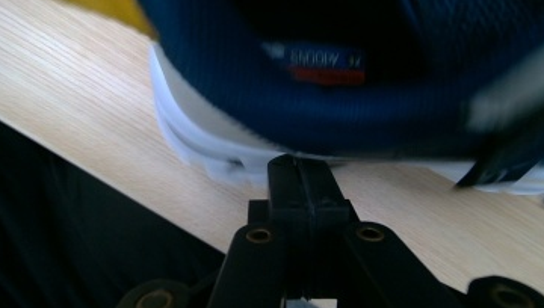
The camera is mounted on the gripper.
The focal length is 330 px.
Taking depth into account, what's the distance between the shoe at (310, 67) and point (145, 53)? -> roughly 0.080 m
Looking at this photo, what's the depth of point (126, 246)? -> roughly 0.175 m
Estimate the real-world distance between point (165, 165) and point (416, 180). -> roughly 0.124 m
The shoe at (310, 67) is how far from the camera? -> roughly 0.132 m
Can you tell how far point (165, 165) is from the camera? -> roughly 0.164 m
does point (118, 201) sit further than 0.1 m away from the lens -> yes
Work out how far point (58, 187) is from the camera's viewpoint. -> roughly 0.170 m
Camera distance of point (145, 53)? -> roughly 0.155 m
